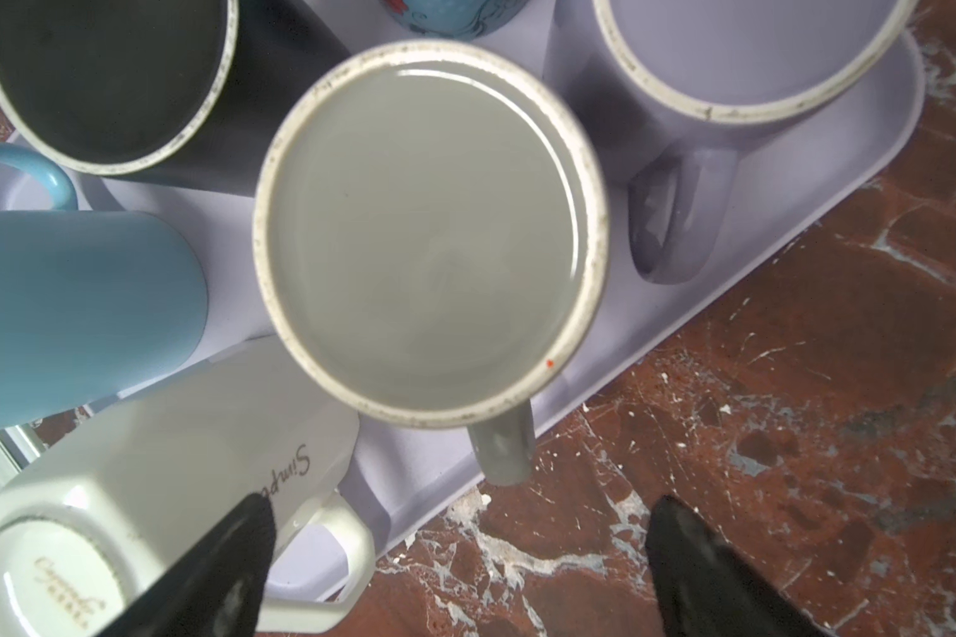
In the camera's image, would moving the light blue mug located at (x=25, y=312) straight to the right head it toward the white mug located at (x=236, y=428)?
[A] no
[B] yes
[B]

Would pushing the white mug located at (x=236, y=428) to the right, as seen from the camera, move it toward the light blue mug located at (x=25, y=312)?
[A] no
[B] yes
[A]

